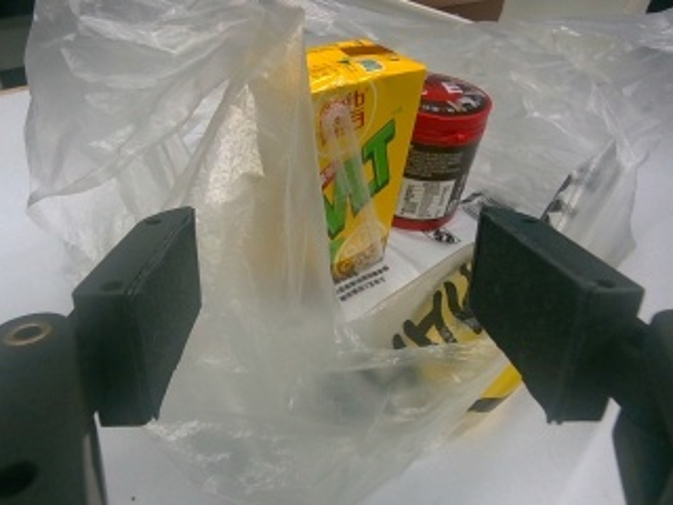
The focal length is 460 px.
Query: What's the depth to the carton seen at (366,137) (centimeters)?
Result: 19.3
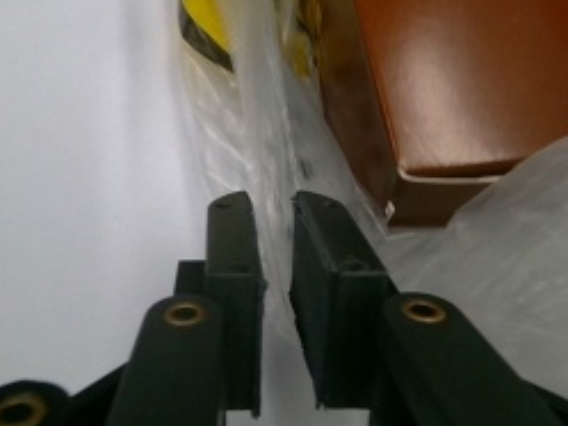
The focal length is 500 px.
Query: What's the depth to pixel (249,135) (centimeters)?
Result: 12.3
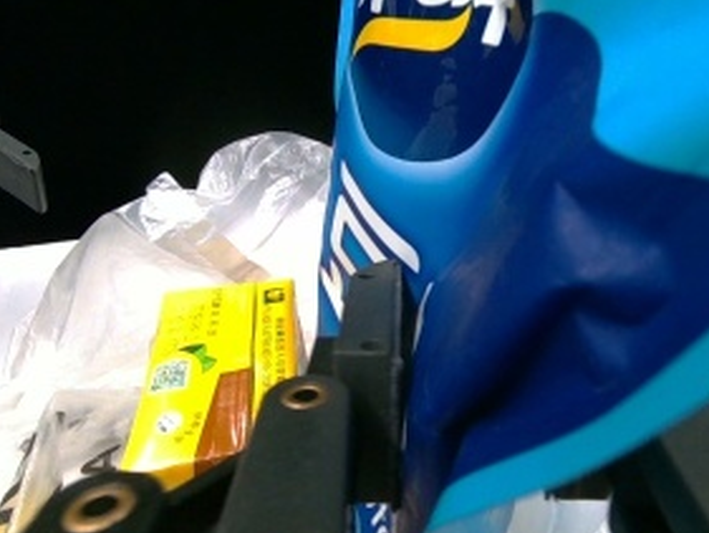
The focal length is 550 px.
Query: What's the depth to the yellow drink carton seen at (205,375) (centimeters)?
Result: 14.1
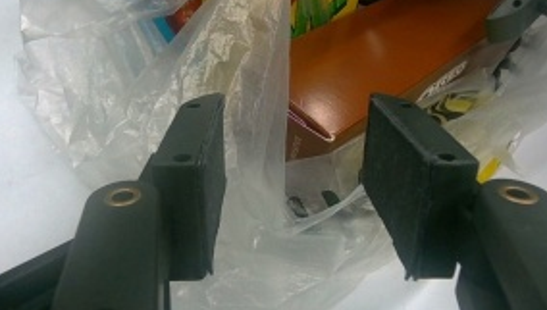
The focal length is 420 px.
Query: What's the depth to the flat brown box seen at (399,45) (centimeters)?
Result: 17.6
